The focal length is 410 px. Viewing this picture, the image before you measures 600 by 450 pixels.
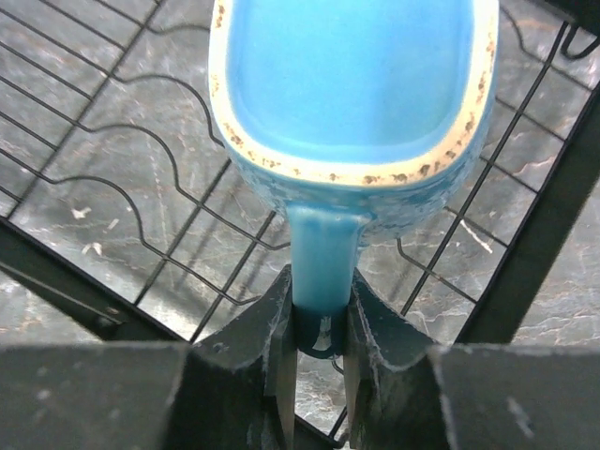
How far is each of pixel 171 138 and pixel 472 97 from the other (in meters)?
0.224

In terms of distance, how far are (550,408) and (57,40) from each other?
1.064 ft

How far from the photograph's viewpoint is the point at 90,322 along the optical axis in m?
0.181

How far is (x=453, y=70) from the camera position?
0.069 meters

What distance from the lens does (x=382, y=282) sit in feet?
0.790

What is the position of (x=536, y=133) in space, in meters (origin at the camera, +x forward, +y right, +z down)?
(0.245, 0.149, -0.057)

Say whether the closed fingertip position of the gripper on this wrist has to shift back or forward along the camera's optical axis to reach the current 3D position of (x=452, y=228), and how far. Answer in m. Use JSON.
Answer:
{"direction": "forward", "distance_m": 0.090}

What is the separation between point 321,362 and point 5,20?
0.292m

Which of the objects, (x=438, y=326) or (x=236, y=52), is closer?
(x=236, y=52)

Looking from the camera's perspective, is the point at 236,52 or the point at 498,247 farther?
the point at 498,247

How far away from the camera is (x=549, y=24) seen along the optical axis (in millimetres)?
235

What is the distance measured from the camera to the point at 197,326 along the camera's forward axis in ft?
0.806

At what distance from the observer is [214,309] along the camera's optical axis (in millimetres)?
246

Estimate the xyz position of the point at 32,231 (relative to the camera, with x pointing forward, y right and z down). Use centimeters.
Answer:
(26.1, -16.6, 0.4)

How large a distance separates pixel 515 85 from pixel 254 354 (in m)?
0.251

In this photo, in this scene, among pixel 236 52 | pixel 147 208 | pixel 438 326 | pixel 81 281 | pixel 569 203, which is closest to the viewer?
pixel 236 52

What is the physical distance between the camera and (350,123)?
7.4 centimetres

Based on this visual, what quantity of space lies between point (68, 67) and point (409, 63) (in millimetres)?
270

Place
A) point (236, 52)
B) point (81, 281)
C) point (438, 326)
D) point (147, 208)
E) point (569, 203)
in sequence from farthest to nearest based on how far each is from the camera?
point (147, 208)
point (438, 326)
point (81, 281)
point (569, 203)
point (236, 52)

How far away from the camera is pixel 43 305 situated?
255mm

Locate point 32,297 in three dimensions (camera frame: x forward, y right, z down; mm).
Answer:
(256, -163, 44)

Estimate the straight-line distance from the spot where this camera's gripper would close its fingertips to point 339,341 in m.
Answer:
0.043

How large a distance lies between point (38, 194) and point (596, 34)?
351mm

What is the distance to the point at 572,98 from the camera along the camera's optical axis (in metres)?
0.244

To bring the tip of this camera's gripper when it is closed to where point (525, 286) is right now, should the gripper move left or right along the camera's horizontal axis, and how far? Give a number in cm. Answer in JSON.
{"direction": "right", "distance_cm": 9.4}

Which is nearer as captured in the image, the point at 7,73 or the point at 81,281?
the point at 81,281

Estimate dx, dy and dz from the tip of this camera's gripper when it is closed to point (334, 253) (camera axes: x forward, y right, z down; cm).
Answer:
(-6.0, 0.0, -1.1)
